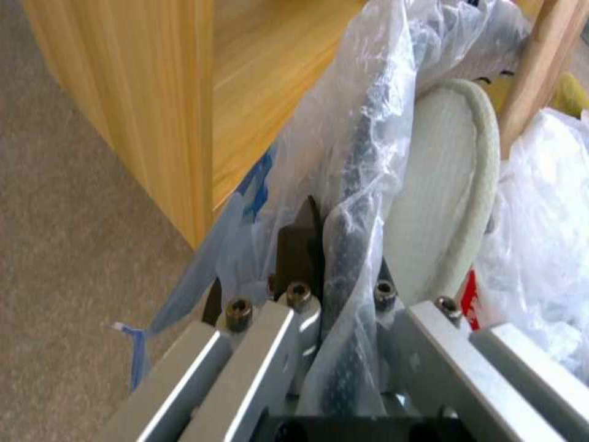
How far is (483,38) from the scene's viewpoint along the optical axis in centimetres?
15.0

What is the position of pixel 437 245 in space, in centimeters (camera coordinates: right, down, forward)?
(6.6, 0.8, 13.8)

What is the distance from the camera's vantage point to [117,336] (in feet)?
1.19

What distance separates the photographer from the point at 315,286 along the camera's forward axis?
0.11 m

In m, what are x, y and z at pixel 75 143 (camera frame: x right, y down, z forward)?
(-0.336, -0.093, 0.453)

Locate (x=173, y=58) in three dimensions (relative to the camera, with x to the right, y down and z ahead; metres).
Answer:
(-0.094, -0.097, 0.231)

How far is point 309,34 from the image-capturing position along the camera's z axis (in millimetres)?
560

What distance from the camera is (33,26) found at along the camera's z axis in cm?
43.2

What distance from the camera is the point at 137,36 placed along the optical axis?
252 millimetres

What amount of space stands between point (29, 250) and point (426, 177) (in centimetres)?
46.9

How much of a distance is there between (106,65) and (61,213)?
0.18 metres

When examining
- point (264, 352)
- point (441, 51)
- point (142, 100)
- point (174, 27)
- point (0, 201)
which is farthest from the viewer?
point (0, 201)

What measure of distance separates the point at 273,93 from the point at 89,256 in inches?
12.32

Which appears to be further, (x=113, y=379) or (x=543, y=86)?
(x=113, y=379)

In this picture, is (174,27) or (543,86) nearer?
(543,86)

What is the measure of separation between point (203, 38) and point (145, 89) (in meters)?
0.11

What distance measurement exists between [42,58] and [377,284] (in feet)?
2.12

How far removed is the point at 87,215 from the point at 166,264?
0.407 ft

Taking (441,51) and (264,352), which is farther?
(441,51)

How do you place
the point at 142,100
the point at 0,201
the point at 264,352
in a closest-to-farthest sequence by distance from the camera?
1. the point at 264,352
2. the point at 142,100
3. the point at 0,201

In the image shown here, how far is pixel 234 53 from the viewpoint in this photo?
0.48 m

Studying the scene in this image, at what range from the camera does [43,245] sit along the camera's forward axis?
38.4 centimetres

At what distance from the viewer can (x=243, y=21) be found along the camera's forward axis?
0.52 meters
